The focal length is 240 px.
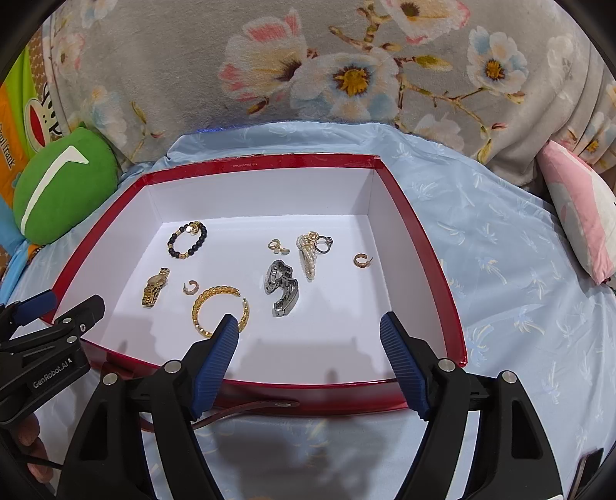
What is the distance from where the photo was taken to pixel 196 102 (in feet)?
1.272

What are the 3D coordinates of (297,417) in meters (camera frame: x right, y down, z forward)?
(-0.009, 0.121, 0.152)

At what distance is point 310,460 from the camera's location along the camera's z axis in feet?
0.415

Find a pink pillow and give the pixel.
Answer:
(578, 207)

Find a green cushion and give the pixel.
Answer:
[62, 184]

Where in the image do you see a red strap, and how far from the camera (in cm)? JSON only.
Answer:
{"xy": [246, 407], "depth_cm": 13.3}

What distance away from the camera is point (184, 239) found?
29.5 centimetres

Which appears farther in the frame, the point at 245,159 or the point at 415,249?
the point at 245,159

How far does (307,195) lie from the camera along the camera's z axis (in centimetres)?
29.6

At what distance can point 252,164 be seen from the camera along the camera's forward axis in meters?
0.259

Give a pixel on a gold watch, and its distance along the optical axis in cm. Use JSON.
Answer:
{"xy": [155, 287], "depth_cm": 23.2}

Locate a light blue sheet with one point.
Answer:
(519, 277)

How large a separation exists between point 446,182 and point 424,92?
0.200 meters

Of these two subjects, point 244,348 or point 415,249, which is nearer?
point 415,249

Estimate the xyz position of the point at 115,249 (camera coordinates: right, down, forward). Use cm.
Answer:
(-23.6, -1.1, 22.0)

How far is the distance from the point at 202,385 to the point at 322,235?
0.243m

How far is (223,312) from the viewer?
0.718 ft

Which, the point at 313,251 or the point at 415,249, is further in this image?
the point at 313,251

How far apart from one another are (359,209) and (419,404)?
0.275m

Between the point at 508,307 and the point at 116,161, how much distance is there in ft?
2.825

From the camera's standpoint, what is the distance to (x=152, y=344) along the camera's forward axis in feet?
0.619

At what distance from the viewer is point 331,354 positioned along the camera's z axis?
0.190 meters

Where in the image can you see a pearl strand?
[308, 255]
